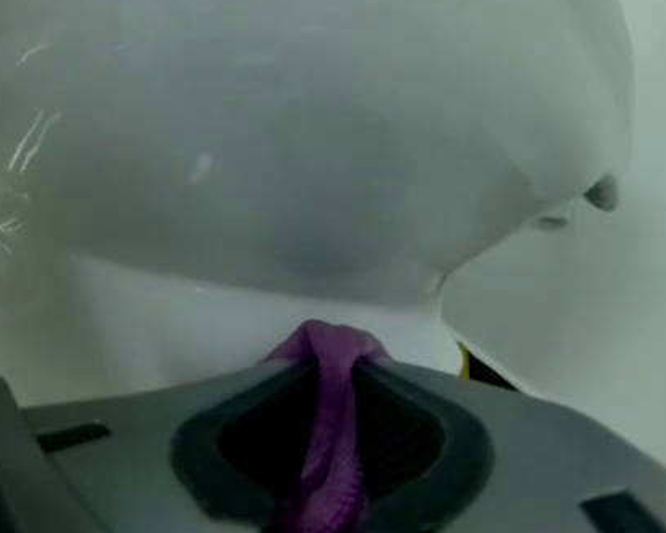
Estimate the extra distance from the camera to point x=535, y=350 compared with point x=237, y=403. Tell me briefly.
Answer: 7.6 in behind.
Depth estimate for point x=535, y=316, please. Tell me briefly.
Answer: 10.1 in from the camera.
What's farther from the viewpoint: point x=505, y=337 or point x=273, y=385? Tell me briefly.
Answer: Point x=505, y=337, by depth.
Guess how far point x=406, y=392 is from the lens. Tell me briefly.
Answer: Approximately 3.0 in.
